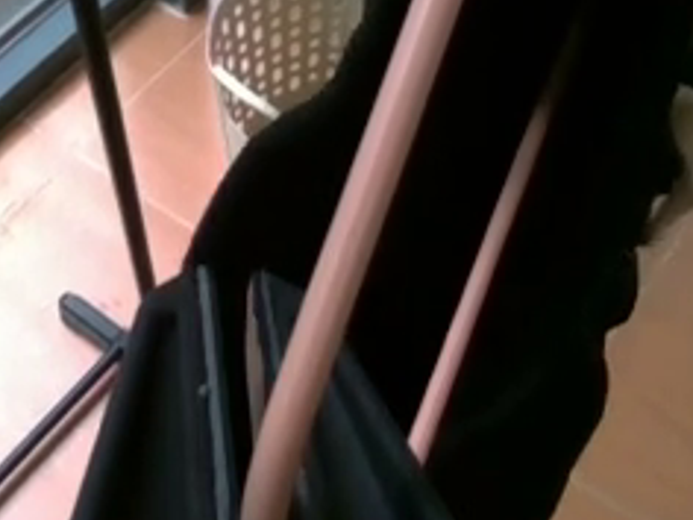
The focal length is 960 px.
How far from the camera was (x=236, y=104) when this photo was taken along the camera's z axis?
1.144 meters

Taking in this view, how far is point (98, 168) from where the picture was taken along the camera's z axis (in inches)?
60.04

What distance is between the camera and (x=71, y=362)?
4.363 feet

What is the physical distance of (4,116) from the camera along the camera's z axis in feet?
5.106

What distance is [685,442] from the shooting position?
1.329 meters

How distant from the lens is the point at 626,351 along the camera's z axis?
1.394m

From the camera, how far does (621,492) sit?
128.6cm

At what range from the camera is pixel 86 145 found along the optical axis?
1.554m

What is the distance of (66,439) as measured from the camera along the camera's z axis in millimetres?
1264
